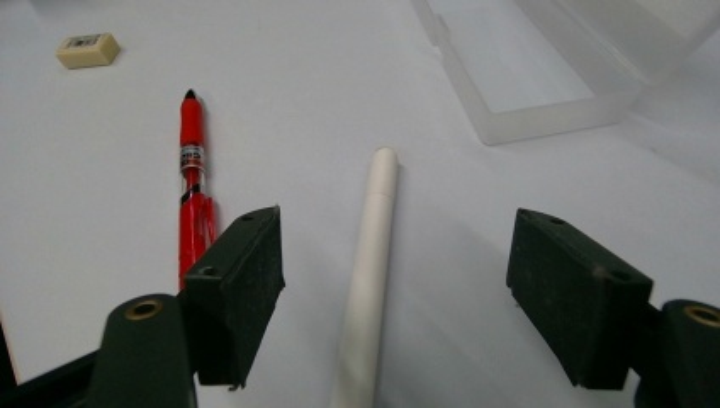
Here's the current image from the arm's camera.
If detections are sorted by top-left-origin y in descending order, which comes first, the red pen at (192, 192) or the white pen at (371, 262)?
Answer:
the white pen
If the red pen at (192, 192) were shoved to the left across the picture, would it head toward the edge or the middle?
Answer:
the edge
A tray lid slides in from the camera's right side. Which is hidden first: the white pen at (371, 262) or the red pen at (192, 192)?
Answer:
the white pen
